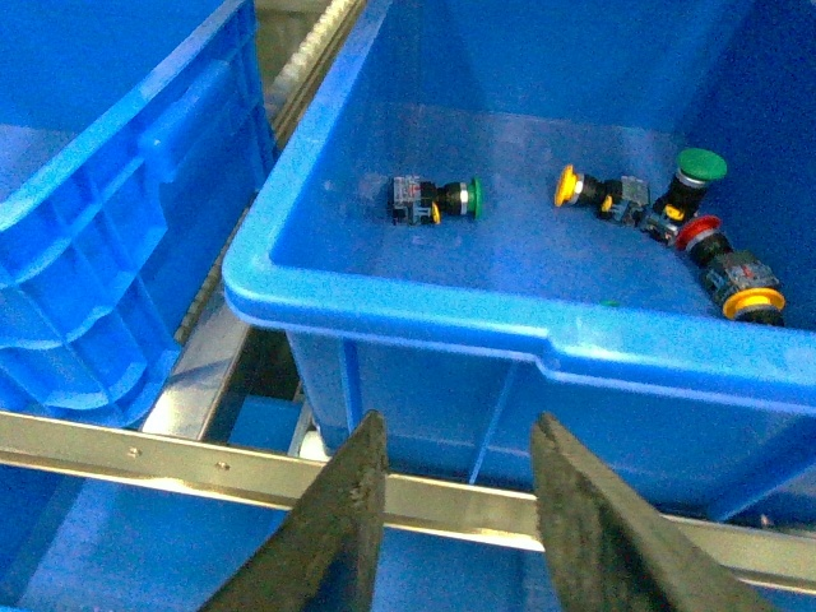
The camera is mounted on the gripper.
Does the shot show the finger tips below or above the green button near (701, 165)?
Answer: below
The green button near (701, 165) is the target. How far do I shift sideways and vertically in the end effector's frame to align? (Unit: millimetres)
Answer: right 229 mm / down 30 mm
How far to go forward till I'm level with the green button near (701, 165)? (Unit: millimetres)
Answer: 335 mm
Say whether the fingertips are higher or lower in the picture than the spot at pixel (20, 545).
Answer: higher
